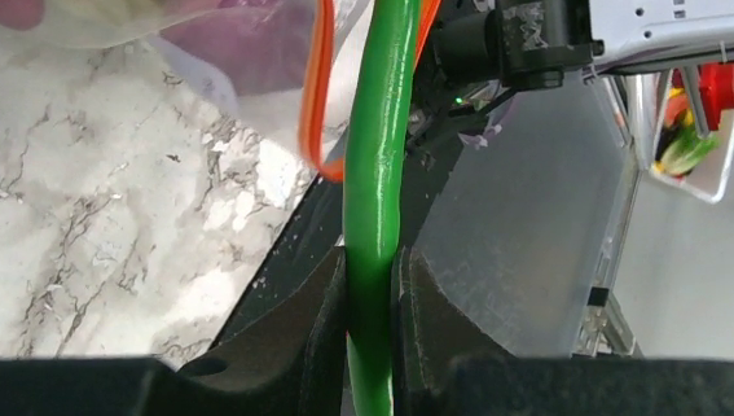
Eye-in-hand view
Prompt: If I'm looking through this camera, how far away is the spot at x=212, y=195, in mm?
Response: In this image, the depth of the spot at x=212, y=195 is roughly 359 mm.

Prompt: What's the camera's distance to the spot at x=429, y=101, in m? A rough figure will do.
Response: The z-distance from the camera to the spot at x=429, y=101 is 0.50 m.

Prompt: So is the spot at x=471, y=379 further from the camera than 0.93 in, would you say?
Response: Yes

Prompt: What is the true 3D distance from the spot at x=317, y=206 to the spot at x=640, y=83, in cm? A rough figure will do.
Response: The vector from the spot at x=317, y=206 to the spot at x=640, y=83 has a length of 75 cm.

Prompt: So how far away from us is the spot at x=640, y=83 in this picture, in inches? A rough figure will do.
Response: In this image, the depth of the spot at x=640, y=83 is roughly 37 in.

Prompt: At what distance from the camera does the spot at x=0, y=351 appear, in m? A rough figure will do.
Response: From the lens, the spot at x=0, y=351 is about 0.28 m away.

